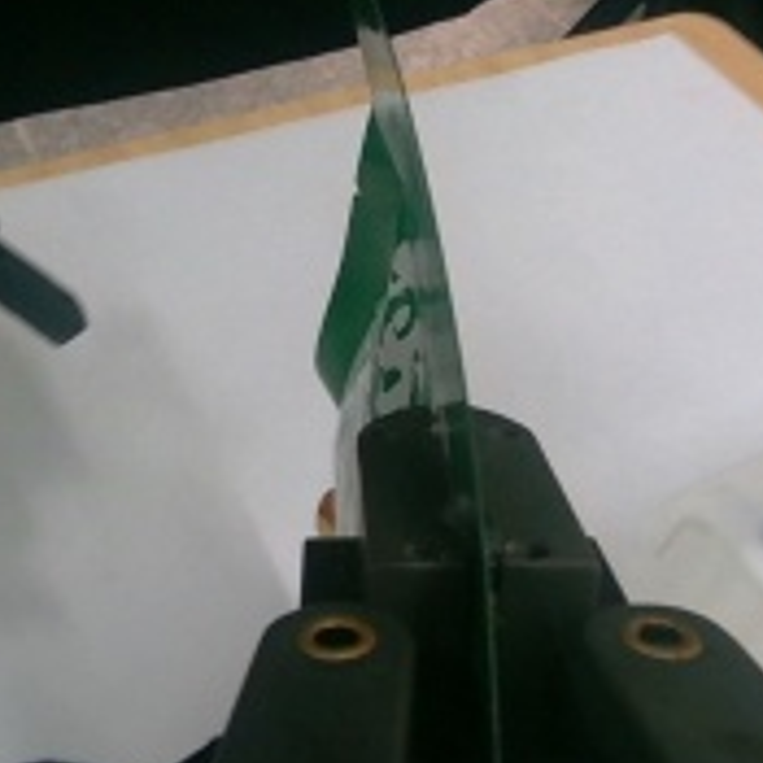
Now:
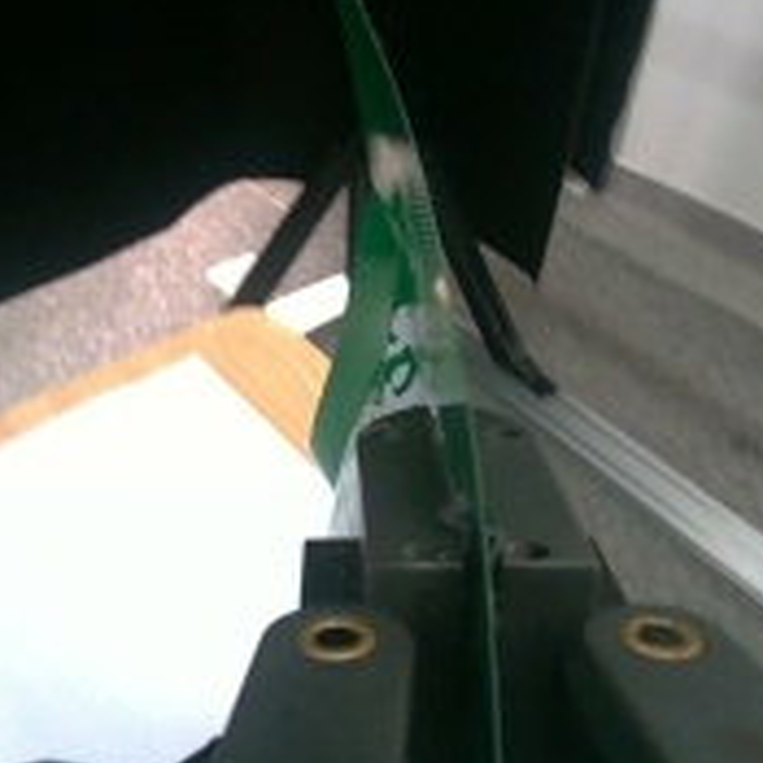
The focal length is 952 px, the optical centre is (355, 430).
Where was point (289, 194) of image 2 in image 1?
[567, 8]
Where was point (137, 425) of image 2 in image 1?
[630, 76]
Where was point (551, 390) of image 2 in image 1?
out of view
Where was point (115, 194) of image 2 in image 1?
out of view
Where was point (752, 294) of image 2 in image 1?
out of view
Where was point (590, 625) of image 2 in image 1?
on the gripper
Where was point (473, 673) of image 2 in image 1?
on the gripper
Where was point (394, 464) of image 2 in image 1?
on the gripper
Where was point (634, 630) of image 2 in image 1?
on the gripper
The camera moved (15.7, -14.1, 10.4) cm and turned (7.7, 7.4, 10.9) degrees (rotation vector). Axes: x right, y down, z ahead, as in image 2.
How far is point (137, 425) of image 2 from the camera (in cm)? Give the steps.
Same point in image 1: (630, 76)
Lens distortion: small
Corrected for the turn = (630, 76) rotated by (-7.7, -7.4, -10.9) degrees = (438, 191)
Disparity in x = 438 - 137 = 301 px
Pixels from centre = 438 - 355 = 83 px
Depth = (focal length * move right - pixels from centre * move ahead) / disparity = (952 * 15.7 - 83 * 10.4) / 301 = (14946.4 - 863.2) / 301 = 14083.2 / 301 = 46.8 cm
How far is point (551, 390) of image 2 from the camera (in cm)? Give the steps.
Same point in image 1: out of view, so can't triangulate
Depth by eye ~ 144.1 cm
